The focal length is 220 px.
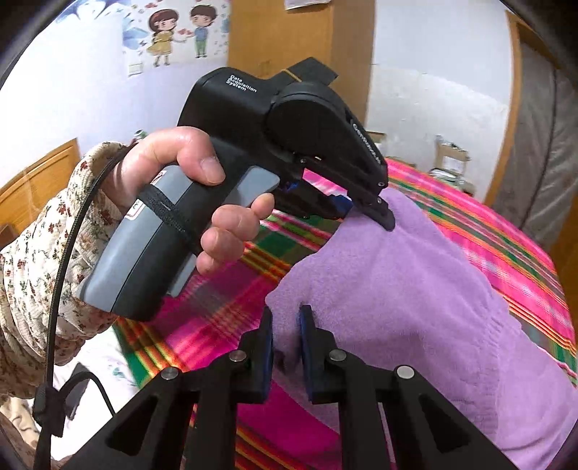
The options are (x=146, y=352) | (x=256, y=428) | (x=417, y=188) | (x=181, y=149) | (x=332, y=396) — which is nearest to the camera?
(x=332, y=396)

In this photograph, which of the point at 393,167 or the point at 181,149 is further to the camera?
the point at 393,167

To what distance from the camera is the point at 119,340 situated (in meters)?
0.17

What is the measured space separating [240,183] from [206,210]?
0.083 ft

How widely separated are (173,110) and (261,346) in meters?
1.57

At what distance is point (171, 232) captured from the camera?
10.0cm

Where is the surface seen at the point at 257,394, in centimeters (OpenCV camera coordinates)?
(-1.0, 4.7, 6.3)

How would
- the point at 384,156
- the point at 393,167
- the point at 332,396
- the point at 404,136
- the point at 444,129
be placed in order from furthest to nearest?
the point at 384,156 > the point at 404,136 > the point at 444,129 > the point at 393,167 > the point at 332,396

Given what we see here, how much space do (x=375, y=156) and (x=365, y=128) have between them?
61.87 inches

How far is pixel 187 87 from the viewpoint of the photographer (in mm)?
1047

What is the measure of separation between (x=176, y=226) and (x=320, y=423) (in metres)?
0.17

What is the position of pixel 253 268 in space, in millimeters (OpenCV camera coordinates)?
(-39, 16, 248)

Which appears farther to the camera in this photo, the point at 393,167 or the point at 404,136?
the point at 404,136

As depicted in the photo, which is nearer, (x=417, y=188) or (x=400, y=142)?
(x=417, y=188)

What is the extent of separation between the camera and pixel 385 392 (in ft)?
0.20

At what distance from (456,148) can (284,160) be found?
1.44 meters

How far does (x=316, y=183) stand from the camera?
34.4cm

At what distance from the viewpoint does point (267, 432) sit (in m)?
0.12

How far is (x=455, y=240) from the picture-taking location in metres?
0.31

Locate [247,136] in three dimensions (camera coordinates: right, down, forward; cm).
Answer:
(-2.3, -6.7, 11.1)

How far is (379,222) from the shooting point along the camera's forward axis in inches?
7.77

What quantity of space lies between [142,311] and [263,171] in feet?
0.34

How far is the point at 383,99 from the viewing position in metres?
1.14
